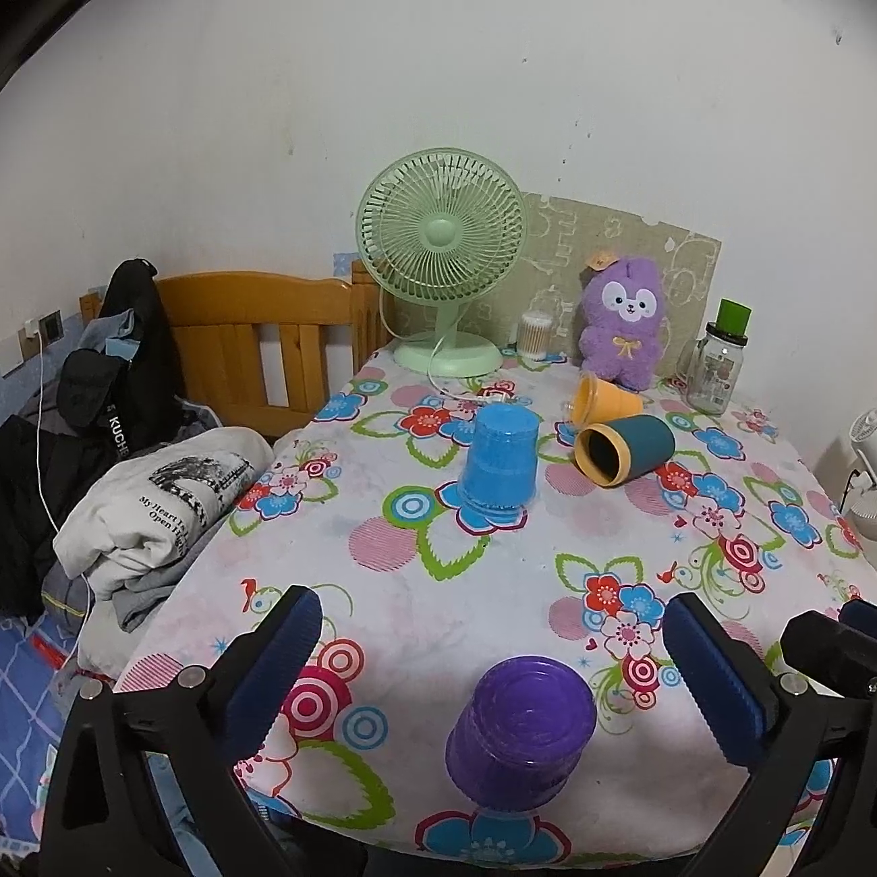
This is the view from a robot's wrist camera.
Switching sharp focus from the purple plush toy to the blue cup at 498,479, should the focus distance move farther or nearer? Nearer
Would the purple plush toy get closer to the centre if the camera's view shifted left? No
